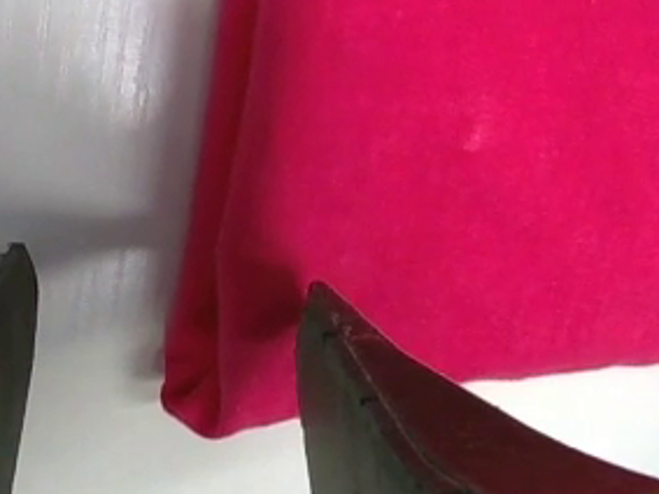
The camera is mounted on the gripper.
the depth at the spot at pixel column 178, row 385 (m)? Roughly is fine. The distance from the camera to the spot at pixel column 178, row 385 is 0.17m.
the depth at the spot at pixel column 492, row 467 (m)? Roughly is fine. The distance from the camera to the spot at pixel column 492, row 467 is 0.08m.
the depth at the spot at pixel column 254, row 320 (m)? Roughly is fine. The distance from the camera to the spot at pixel column 254, row 320 is 0.15m.
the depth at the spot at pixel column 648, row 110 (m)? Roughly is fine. The distance from the camera to the spot at pixel column 648, row 110 is 0.18m.
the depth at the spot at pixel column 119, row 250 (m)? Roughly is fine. The distance from the camera to the spot at pixel column 119, row 250 is 0.16m.
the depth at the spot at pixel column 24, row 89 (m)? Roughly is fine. The distance from the camera to the spot at pixel column 24, row 89 is 0.13m.
